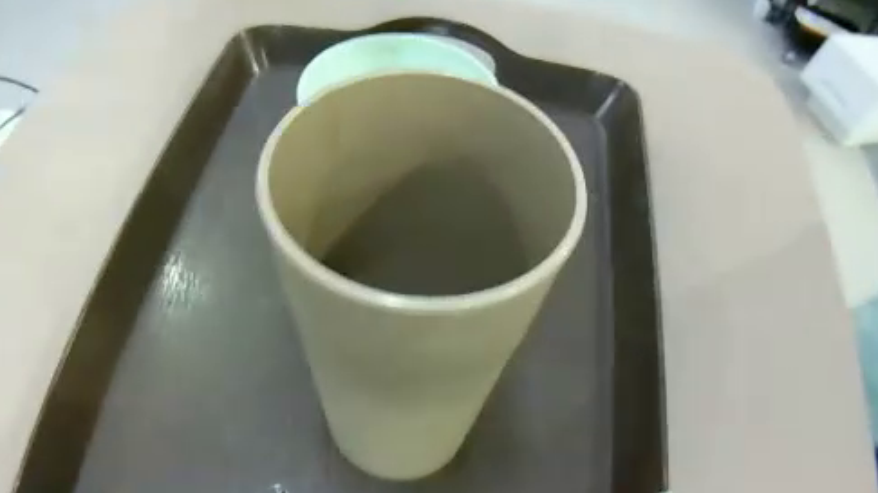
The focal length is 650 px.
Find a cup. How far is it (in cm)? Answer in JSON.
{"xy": [425, 195], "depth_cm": 23.6}
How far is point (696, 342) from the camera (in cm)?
35.4
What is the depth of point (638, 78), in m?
0.482
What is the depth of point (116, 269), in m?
0.305
